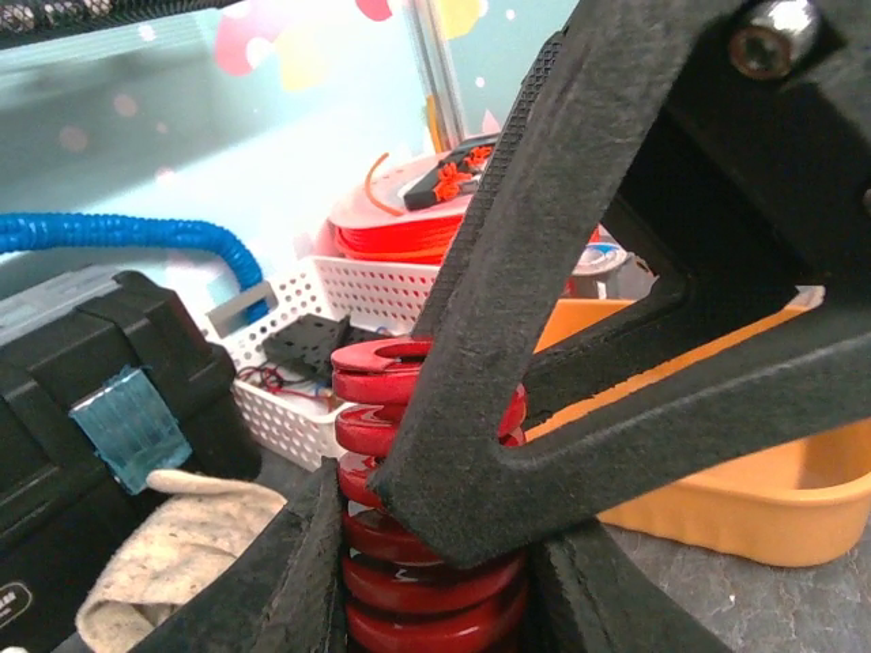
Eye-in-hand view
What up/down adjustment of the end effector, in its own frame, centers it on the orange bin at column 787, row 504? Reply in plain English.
Move the gripper 9.6 centimetres down.

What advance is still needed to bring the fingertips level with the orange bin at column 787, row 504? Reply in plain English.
I'd say 10.6 centimetres.

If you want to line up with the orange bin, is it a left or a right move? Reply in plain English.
Right, judging by the image.

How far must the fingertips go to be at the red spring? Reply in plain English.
It measures 2.3 centimetres.

